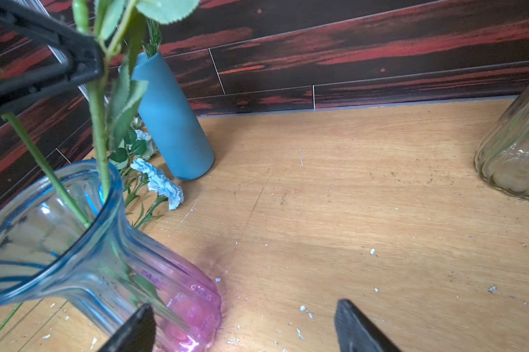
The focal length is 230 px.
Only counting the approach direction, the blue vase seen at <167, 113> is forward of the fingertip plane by 33.6 cm.
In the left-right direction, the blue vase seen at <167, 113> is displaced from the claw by 12.9 cm left.
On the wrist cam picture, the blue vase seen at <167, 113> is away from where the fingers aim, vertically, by 1.3 cm up.
